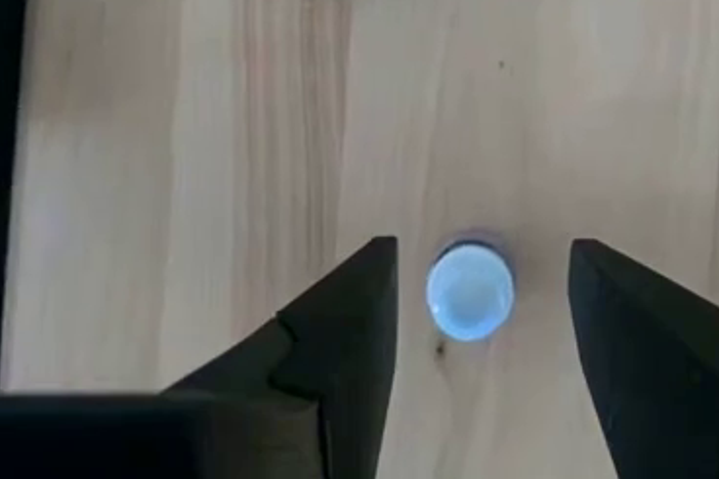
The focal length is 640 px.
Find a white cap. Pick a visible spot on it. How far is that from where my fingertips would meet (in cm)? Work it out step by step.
Where the fingertips would meet: at (492, 267), depth ≈ 10.9 cm
White cap: at (469, 290), depth ≈ 12.2 cm
Forward = object depth - fingertip depth = 12.2 - 10.9 = 1.3 cm
Right of the fingertips ≈ -0.3 cm
Down from the fingertips ≈ 0.7 cm
Straight-line distance = √(forward² + right² + down²) = √(1.3² + (-0.3)² + 0.7²) = 1.5 cm
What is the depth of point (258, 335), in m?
0.07
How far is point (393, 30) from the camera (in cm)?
16.4
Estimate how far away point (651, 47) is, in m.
0.16
